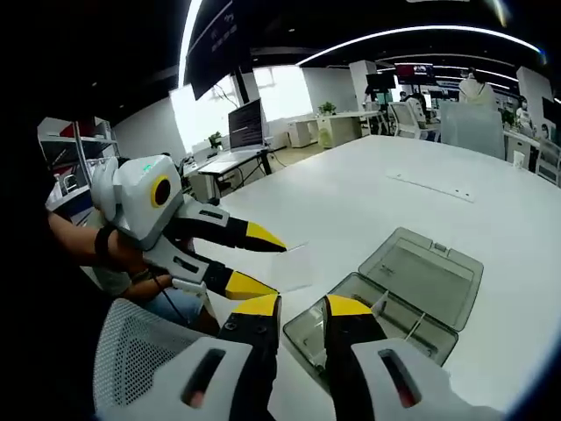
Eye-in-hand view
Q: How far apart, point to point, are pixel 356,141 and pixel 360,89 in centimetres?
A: 567.8 cm
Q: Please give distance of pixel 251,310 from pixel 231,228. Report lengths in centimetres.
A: 11.8 cm
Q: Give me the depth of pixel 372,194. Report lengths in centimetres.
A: 45.9 cm
